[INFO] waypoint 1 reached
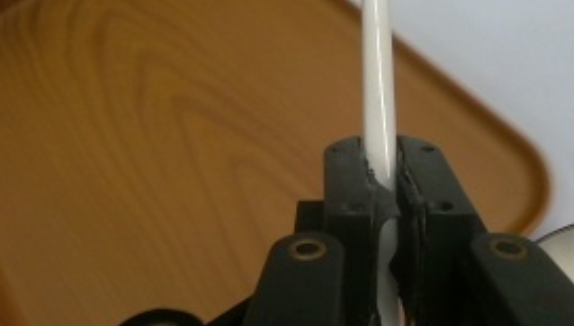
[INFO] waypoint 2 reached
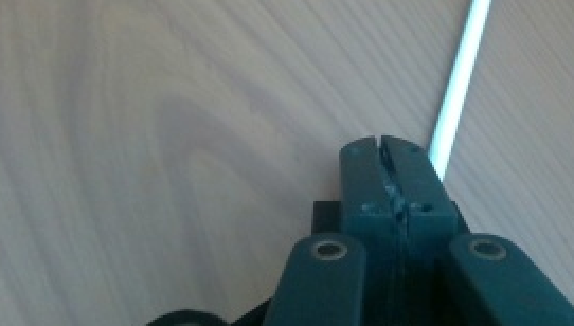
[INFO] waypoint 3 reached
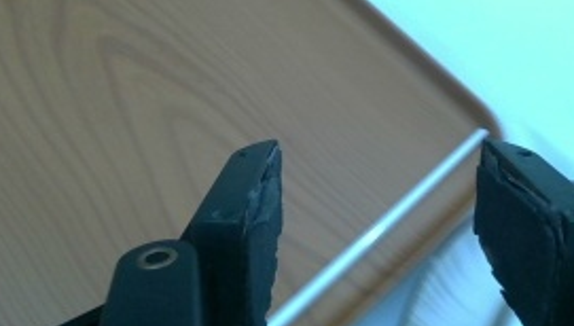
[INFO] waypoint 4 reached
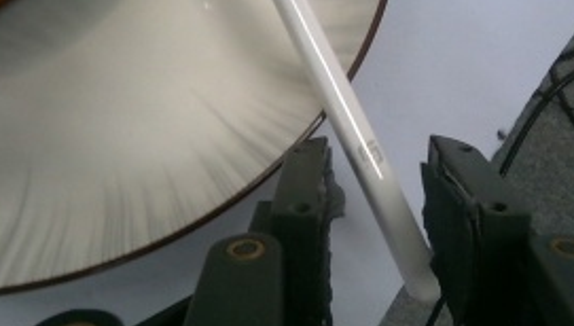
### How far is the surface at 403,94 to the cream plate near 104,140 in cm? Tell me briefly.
Straight line: 8.5 cm.

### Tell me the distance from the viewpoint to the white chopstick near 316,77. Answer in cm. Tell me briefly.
11.1 cm, roughly.

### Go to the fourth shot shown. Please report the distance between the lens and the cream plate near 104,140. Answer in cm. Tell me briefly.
I'd say 12.0 cm.

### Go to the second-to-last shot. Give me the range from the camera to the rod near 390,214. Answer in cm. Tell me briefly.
Around 21.4 cm.

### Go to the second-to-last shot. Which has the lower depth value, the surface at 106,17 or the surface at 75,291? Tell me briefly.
Going with the surface at 75,291.

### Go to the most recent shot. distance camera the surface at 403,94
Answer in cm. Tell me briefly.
Around 14.0 cm.

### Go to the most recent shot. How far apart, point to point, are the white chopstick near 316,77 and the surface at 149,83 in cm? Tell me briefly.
About 4.4 cm.

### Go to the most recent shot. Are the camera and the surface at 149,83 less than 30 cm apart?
Yes.

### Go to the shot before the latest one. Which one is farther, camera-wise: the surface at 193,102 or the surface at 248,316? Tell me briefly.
The surface at 193,102 is further away.

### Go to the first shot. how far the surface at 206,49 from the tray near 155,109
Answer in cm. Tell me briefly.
Around 5.3 cm.

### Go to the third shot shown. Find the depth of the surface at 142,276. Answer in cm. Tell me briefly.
Maybe 6.7 cm.

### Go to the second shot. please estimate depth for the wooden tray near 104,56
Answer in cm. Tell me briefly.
Maybe 12.3 cm.

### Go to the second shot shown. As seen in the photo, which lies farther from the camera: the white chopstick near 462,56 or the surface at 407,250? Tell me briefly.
Probably the white chopstick near 462,56.

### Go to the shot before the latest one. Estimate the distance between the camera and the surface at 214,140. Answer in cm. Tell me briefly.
Its depth is about 23.8 cm.

